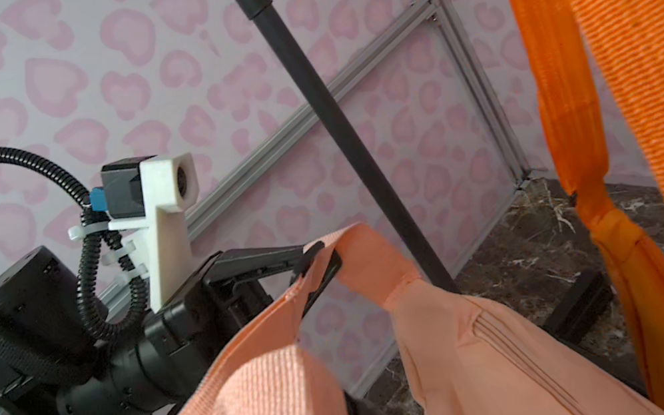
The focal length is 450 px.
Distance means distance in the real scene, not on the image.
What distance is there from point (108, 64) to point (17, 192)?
19.9 cm

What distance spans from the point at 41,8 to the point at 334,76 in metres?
0.429

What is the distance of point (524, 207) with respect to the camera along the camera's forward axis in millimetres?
853

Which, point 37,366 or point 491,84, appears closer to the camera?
point 37,366

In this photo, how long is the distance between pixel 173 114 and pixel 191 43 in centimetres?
10.4

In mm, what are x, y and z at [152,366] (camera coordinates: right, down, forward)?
(-106, 87, 269)

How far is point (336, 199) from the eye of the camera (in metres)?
0.828

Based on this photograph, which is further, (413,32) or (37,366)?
(413,32)

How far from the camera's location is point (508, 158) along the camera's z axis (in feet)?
2.929

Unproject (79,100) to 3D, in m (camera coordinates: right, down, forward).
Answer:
(-0.349, -0.140, 0.615)

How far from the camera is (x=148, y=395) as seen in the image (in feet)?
0.910

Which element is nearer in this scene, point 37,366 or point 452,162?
point 37,366

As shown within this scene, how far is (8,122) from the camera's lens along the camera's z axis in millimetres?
581

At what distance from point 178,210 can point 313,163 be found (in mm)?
538

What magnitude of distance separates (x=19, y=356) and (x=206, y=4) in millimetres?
543

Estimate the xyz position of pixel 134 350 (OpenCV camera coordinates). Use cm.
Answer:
(-11.9, 8.0, 27.4)

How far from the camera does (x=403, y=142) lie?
851 mm

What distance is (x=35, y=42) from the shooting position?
57.9 centimetres

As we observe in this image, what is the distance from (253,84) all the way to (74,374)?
0.530 m

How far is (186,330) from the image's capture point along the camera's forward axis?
0.857 feet

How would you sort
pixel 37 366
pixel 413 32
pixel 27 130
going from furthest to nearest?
pixel 413 32 > pixel 27 130 > pixel 37 366

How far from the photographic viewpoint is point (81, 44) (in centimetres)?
60.3

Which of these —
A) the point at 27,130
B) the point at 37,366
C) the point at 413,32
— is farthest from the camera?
the point at 413,32
